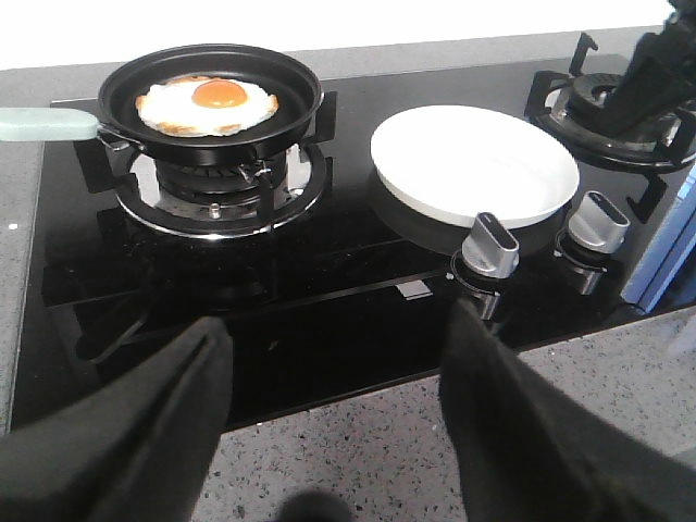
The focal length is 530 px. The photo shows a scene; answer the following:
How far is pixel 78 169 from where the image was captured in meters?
0.47

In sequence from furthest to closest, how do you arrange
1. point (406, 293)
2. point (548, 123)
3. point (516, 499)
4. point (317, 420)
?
point (548, 123) → point (406, 293) → point (317, 420) → point (516, 499)

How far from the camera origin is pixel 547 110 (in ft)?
1.90

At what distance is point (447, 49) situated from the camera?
74.5cm

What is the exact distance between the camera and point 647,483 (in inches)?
2.52

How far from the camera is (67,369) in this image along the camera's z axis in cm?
31.5

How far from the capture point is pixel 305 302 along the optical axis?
0.36 metres

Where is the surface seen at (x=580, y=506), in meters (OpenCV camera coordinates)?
(0.029, 0.034, 0.068)

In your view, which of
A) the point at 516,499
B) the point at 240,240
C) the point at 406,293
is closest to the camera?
the point at 516,499

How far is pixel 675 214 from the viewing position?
0.46 metres

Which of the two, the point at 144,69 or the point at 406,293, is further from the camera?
the point at 144,69

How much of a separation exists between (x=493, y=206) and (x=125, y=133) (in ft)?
0.96

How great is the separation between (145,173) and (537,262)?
0.33 meters

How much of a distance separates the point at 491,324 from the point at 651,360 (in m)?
0.10

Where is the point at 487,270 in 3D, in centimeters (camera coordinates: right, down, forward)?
(9.9, 2.4, 37.9)

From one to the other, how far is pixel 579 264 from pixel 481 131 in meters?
0.19

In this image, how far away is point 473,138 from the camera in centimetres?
53.4

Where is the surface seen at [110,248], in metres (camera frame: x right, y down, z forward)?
(-0.175, 0.009, 0.393)

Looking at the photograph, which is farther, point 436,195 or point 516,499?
point 436,195

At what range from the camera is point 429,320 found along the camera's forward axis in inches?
14.19

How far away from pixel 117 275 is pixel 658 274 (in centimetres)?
39.6

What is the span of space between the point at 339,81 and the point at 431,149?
181 millimetres

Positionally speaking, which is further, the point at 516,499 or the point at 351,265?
the point at 351,265
